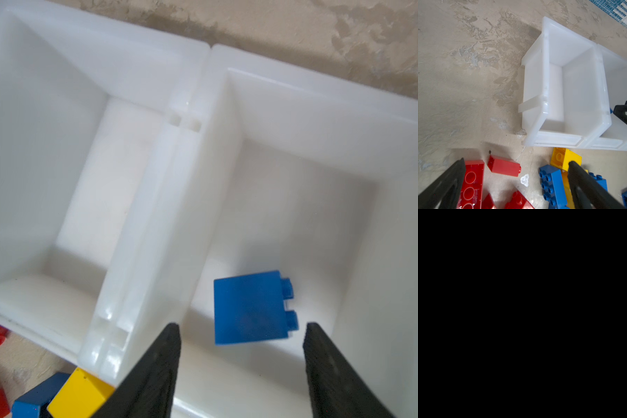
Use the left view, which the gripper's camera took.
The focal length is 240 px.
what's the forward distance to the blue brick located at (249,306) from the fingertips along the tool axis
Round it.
around 3 cm
